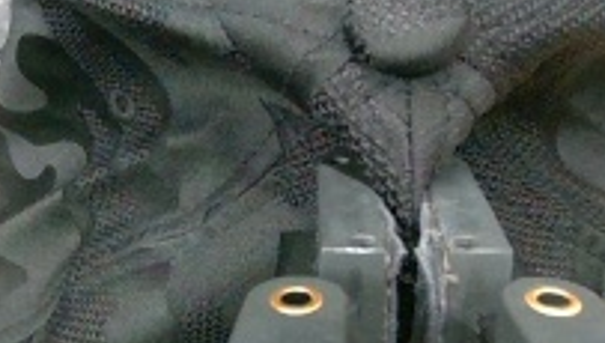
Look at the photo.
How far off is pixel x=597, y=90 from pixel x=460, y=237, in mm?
63 mm or so.

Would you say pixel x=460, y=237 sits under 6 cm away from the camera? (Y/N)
N

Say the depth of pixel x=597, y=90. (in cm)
About 12.6 cm from the camera.

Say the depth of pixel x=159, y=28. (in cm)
It's 11.3 cm away.

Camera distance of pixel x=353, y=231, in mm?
That's 86 mm.

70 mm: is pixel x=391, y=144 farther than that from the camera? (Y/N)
Y

